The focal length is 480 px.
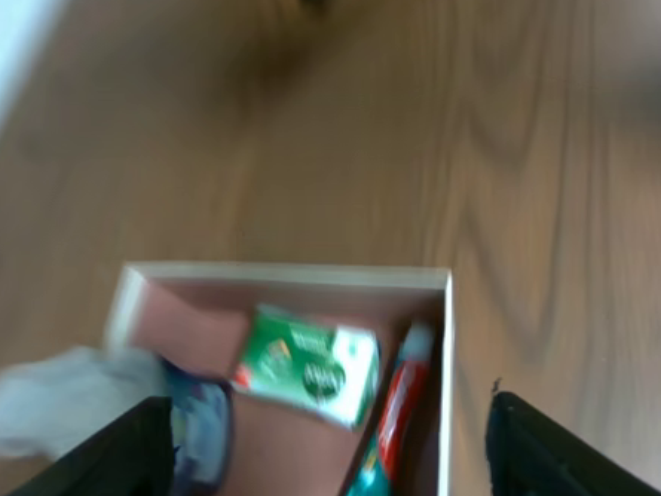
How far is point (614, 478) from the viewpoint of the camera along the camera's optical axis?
0.06m

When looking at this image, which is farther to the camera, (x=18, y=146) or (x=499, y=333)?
(x=18, y=146)

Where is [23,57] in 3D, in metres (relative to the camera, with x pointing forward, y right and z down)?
(0.575, -0.375, -0.233)

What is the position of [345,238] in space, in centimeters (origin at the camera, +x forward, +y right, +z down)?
(37.0, 1.1, -0.7)

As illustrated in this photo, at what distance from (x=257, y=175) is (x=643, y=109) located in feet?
0.98

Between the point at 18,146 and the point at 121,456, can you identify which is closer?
the point at 121,456

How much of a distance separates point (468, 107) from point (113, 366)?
0.32 meters

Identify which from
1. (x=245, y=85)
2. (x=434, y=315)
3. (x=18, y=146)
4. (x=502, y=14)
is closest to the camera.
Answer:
(x=434, y=315)

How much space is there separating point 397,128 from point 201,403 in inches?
10.19

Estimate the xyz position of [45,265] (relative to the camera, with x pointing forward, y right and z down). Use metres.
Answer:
(0.436, -0.262, 0.016)

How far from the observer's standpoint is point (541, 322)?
1.022ft

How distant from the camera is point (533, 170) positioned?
0.35 m

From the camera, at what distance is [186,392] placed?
0.28 meters

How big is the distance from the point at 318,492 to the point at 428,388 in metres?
0.10

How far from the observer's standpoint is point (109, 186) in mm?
456

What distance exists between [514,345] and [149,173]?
0.35 meters

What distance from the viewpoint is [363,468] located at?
0.931ft

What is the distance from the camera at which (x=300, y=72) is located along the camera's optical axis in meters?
0.45

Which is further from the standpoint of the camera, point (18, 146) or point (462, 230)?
point (18, 146)

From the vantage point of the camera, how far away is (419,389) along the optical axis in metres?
0.29

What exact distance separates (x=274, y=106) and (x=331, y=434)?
28.8 cm

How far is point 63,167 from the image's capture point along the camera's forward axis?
48.4cm

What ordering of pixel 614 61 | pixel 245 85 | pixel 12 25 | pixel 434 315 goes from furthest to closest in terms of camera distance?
pixel 12 25 → pixel 245 85 → pixel 614 61 → pixel 434 315
